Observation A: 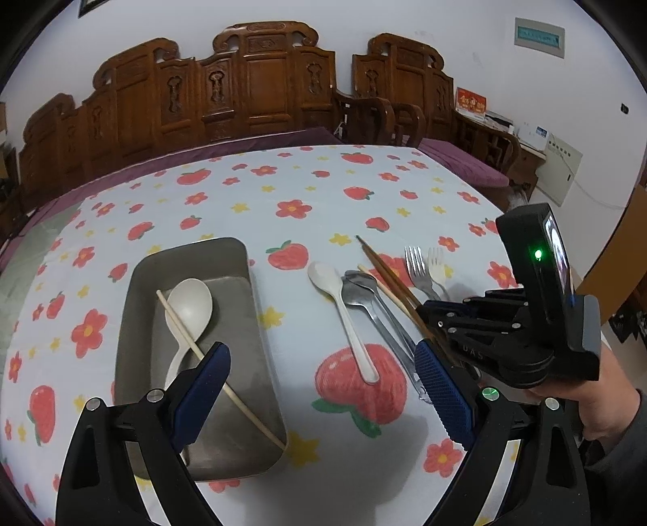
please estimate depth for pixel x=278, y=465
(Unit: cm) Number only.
14

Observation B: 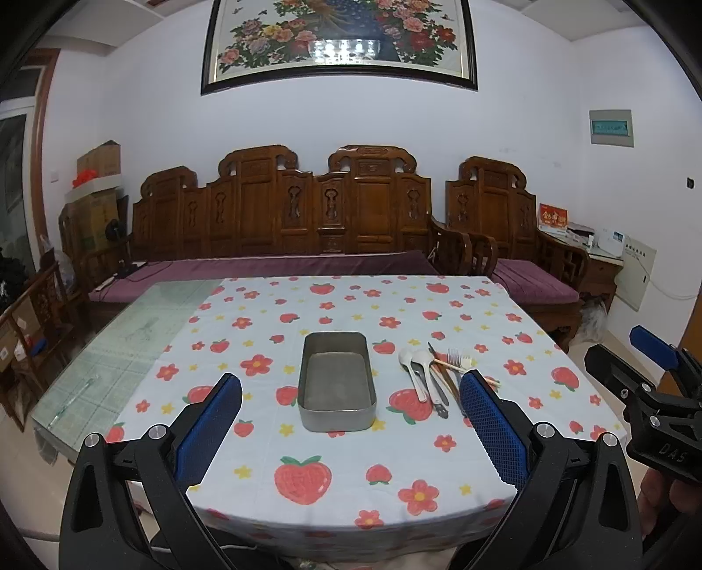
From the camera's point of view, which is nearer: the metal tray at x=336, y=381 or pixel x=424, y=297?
metal tray at x=336, y=381

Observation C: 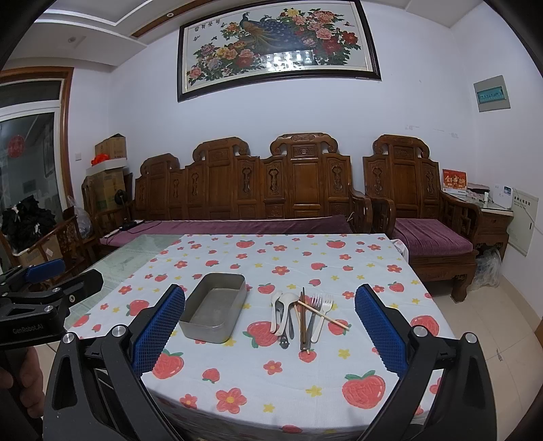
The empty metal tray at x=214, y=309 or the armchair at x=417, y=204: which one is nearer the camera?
empty metal tray

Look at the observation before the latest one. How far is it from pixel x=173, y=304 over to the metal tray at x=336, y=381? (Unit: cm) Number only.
64

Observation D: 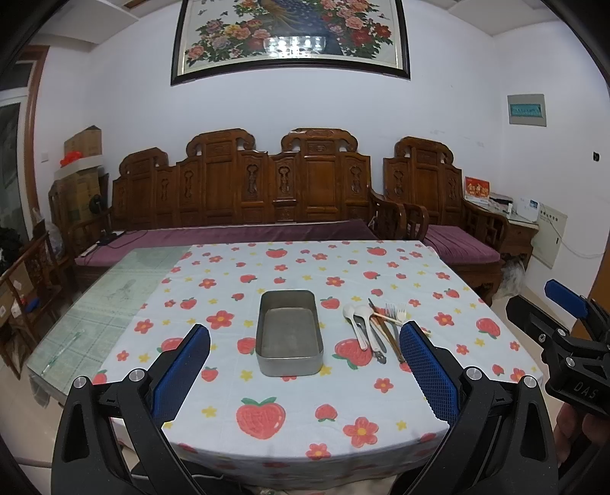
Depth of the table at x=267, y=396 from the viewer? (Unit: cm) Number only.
35

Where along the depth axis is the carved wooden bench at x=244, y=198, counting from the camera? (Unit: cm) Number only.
154

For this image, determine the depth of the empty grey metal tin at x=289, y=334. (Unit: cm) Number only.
49

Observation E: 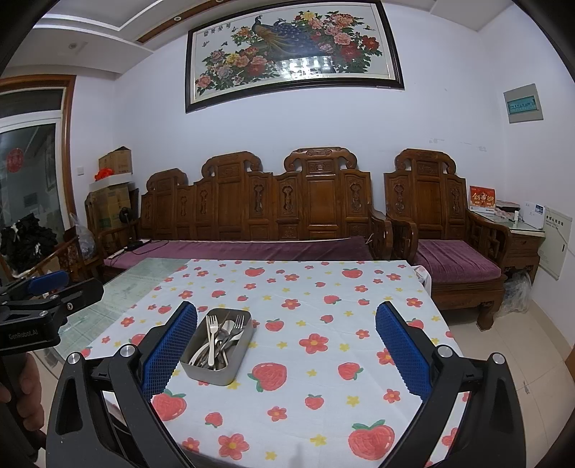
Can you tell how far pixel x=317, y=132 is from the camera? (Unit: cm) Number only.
146

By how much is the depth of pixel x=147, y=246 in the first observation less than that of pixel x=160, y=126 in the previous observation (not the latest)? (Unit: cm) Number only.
106

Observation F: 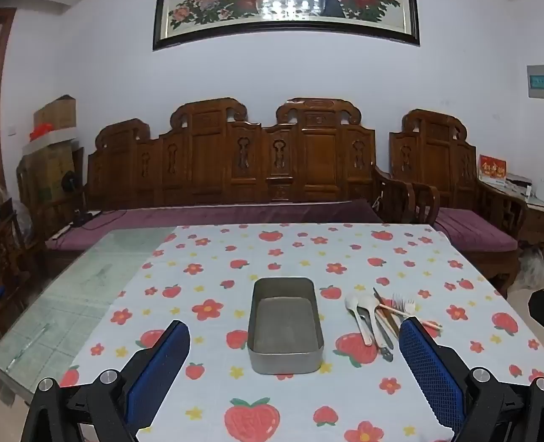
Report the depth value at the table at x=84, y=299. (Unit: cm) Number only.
56

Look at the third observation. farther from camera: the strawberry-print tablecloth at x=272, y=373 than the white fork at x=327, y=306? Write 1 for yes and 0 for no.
0

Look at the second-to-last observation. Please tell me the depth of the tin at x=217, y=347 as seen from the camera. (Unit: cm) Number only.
45

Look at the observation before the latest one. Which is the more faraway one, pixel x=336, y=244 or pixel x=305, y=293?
pixel x=336, y=244

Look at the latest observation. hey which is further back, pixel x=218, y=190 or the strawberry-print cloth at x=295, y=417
pixel x=218, y=190

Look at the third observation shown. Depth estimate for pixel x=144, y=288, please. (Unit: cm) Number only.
60

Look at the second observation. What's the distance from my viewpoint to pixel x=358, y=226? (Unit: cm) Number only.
154

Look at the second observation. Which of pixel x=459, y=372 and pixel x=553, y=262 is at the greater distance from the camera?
pixel x=553, y=262

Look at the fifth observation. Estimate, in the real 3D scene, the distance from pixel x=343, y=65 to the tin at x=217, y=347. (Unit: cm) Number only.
184

